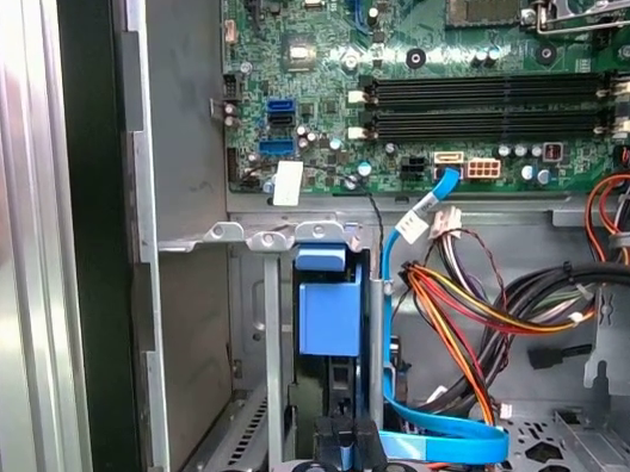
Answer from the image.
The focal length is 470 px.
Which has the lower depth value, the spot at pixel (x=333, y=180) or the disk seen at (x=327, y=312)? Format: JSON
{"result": "disk seen at (x=327, y=312)"}
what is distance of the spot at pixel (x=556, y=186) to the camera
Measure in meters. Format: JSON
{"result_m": 0.294}
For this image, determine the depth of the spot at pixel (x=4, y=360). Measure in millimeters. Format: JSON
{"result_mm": 373}
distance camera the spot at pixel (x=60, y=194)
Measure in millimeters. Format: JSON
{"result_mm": 356}
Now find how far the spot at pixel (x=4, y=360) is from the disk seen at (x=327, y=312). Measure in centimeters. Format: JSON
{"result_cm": 33.5}
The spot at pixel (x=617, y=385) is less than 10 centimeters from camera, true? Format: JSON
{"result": false}
